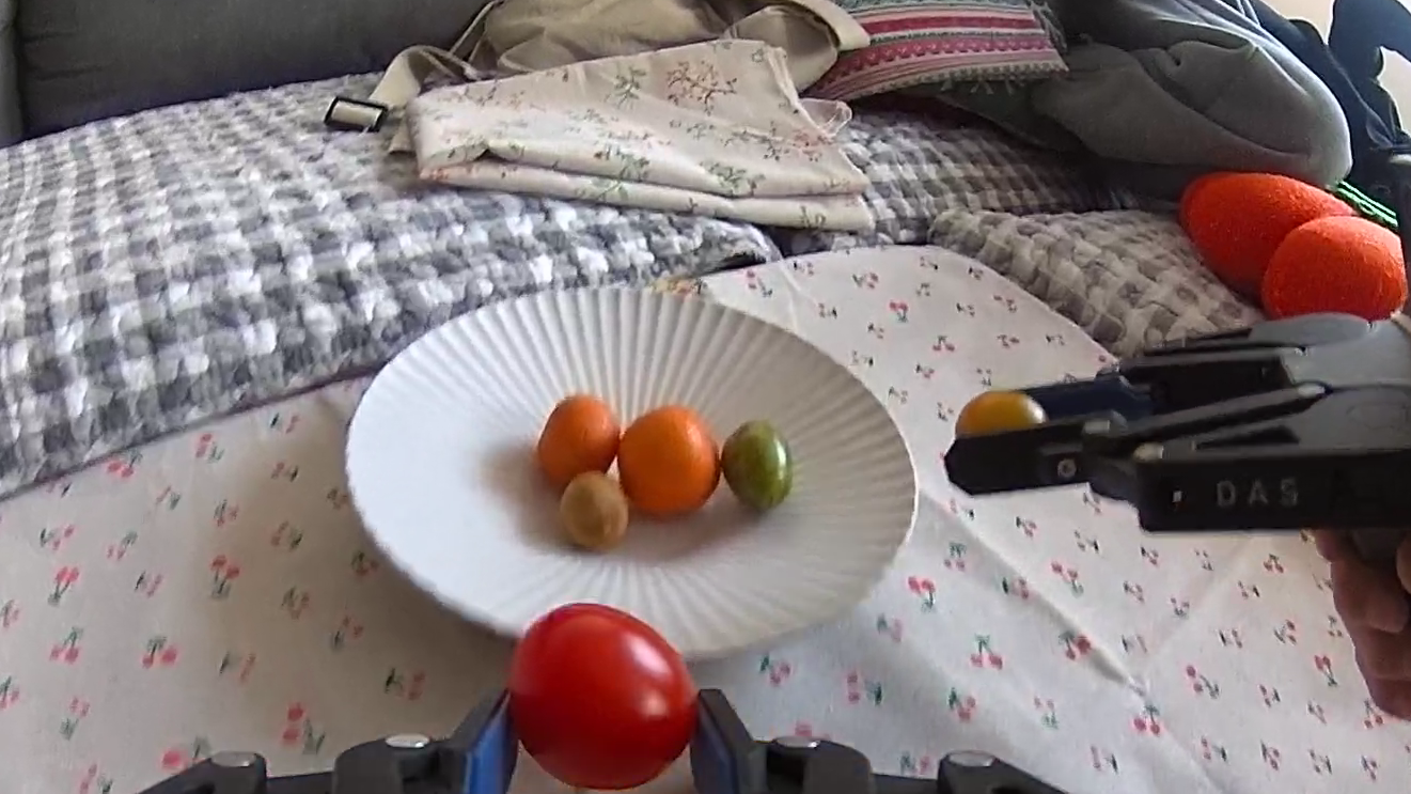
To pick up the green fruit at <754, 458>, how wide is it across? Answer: 2.7 centimetres.
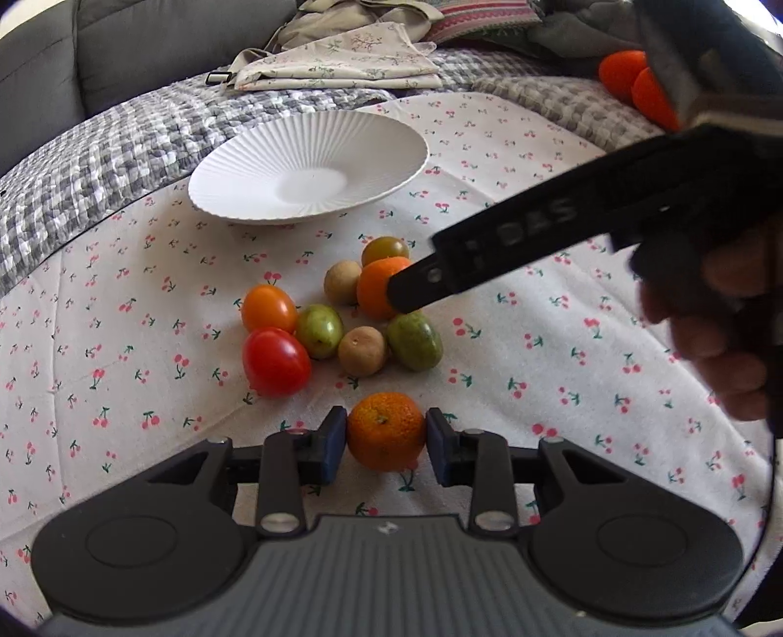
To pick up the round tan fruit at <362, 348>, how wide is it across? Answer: 2.6 centimetres.
